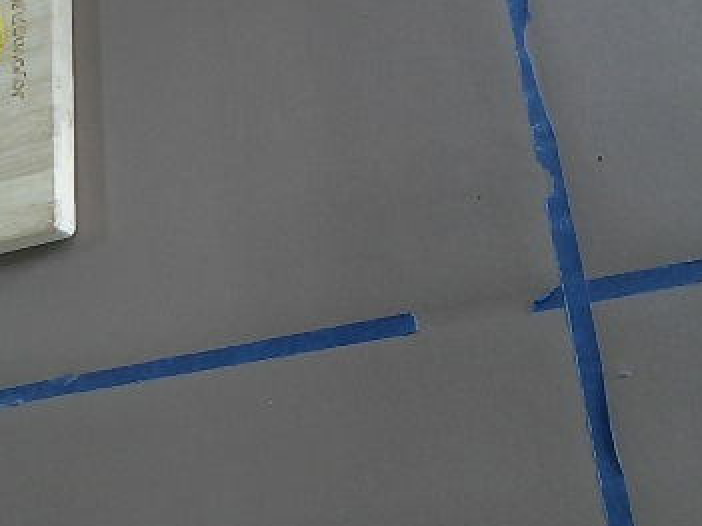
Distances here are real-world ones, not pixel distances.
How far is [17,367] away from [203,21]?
21.8 cm

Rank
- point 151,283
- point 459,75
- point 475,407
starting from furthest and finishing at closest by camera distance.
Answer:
point 151,283 > point 459,75 > point 475,407

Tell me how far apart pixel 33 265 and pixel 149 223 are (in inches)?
3.01

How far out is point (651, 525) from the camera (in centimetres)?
38.2

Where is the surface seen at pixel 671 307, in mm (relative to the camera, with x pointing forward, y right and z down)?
(398, 132, 18)

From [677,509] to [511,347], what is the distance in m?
0.091

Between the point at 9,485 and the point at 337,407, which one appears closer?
the point at 337,407

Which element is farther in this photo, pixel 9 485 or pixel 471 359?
pixel 9 485

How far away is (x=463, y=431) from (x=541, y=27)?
0.192m

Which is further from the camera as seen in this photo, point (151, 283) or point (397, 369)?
point (151, 283)

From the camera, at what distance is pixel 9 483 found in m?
0.484

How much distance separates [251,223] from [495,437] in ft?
0.527

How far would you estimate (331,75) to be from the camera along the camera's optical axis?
1.558 ft

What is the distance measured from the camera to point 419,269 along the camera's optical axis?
0.437 meters

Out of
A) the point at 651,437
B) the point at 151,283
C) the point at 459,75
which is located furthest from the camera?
the point at 151,283

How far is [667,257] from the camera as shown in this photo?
0.402m

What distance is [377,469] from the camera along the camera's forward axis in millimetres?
423

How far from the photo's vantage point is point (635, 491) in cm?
38.7

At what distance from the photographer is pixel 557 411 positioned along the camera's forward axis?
1.324 ft

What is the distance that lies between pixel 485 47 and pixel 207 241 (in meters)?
0.170

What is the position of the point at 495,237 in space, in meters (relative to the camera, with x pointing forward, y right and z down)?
(0.429, 0.065, -0.012)

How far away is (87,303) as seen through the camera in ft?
1.617

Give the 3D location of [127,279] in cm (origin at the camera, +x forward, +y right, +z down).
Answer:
(48.8, -12.0, 0.9)
